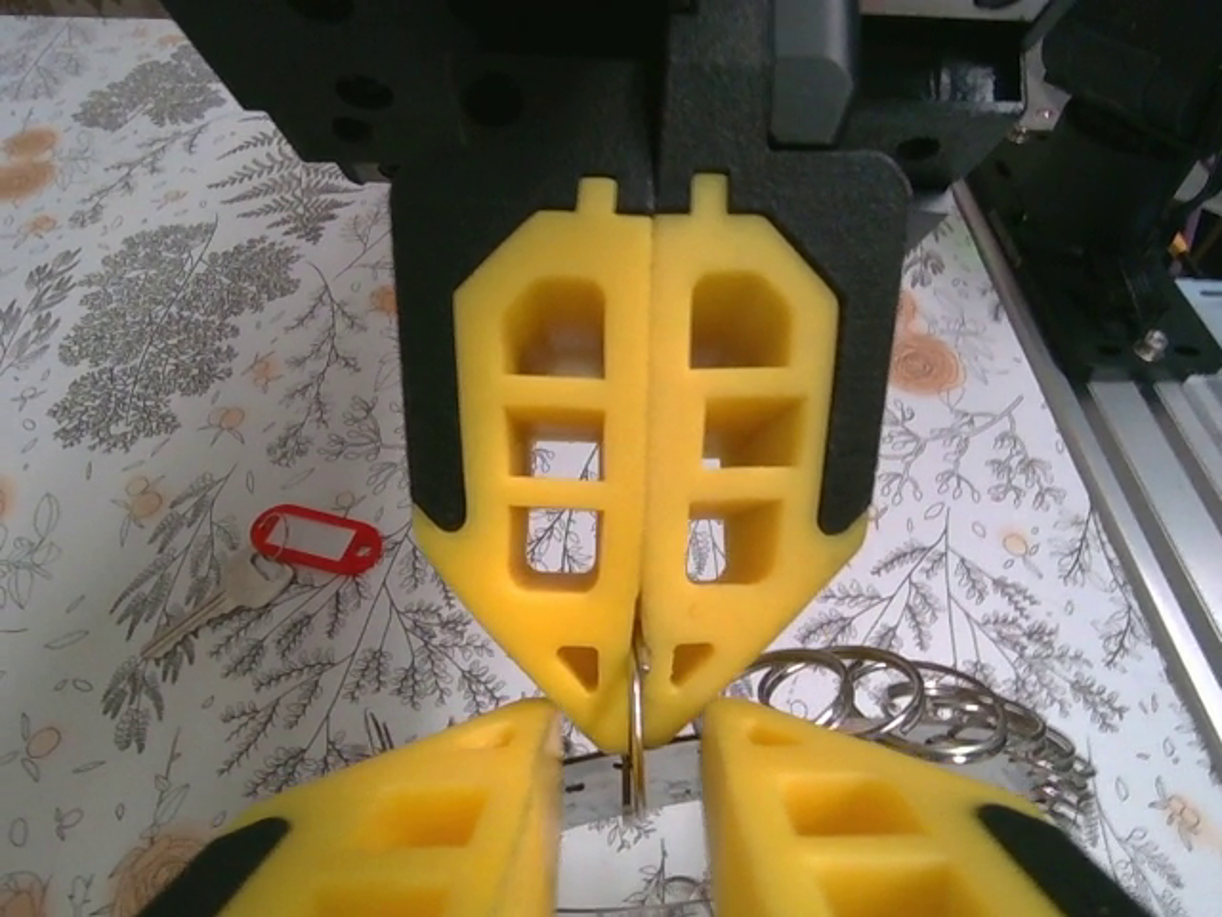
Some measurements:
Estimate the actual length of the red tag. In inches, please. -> 2.0 inches
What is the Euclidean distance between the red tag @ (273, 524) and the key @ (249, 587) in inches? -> 1.0 inches
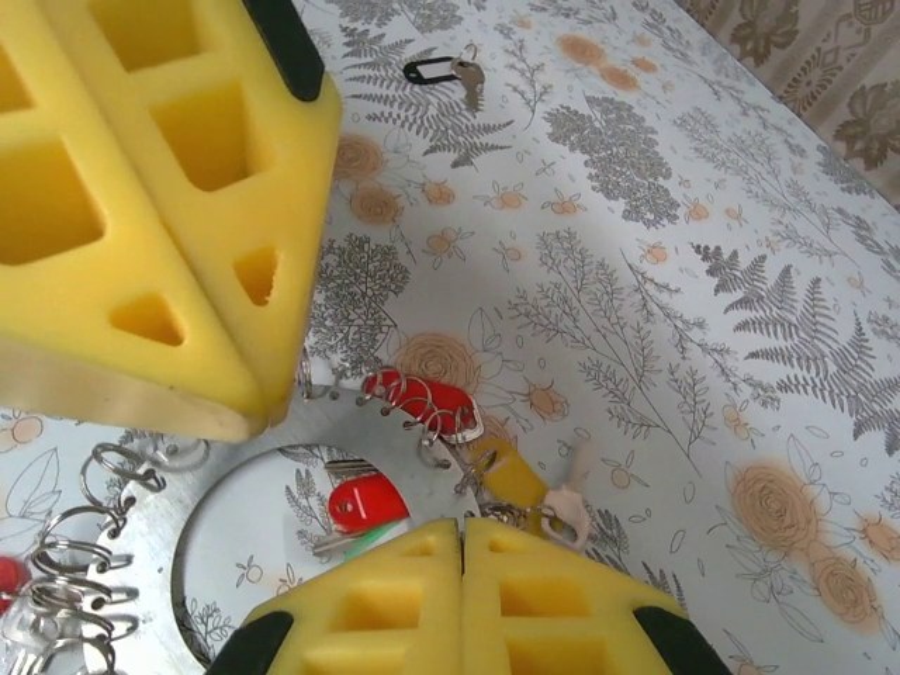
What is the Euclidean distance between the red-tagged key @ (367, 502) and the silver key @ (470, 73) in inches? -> 12.3 inches
